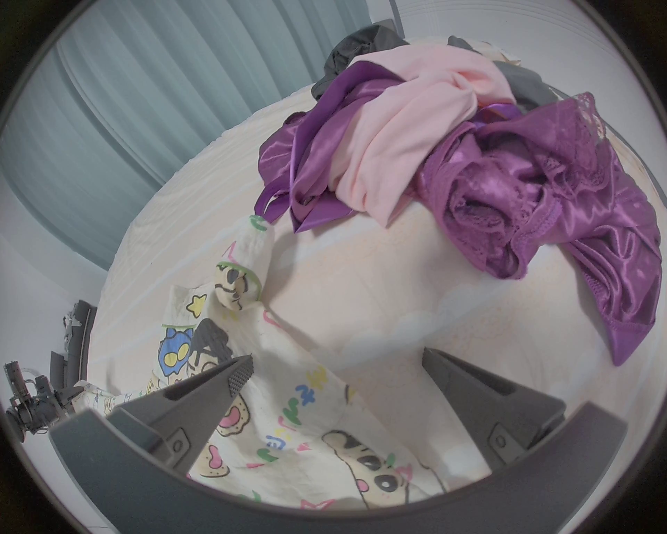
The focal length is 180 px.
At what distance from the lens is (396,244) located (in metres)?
0.108

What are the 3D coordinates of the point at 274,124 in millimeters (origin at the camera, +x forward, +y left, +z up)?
(355, 143, 348)

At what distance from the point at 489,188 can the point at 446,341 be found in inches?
2.93

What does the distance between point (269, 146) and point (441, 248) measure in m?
0.193

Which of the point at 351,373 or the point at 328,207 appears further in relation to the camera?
the point at 328,207

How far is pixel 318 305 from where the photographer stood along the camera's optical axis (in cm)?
10.6

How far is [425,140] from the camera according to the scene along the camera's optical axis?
0.240 feet

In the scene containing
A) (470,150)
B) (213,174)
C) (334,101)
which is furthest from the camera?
(213,174)

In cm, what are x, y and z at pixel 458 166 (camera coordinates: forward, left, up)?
(6.3, -5.5, 4.4)

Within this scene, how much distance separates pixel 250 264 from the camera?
0.336 ft

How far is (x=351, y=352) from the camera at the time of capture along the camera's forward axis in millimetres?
88

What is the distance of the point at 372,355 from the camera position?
0.277 ft

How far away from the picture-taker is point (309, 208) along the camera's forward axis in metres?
0.109

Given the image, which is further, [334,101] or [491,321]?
[334,101]

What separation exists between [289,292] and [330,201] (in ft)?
0.220

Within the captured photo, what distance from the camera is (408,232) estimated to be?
0.359 feet

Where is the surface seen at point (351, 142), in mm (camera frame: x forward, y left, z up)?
(87, -10, 69)

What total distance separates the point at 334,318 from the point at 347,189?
3.01 inches

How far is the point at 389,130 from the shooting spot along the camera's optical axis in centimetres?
7.5

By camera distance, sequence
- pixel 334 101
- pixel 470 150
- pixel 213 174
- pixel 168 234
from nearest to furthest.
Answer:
pixel 470 150 < pixel 334 101 < pixel 168 234 < pixel 213 174

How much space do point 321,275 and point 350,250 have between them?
0.99 inches

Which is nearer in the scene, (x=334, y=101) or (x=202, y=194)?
(x=334, y=101)

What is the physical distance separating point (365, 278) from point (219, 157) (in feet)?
1.734
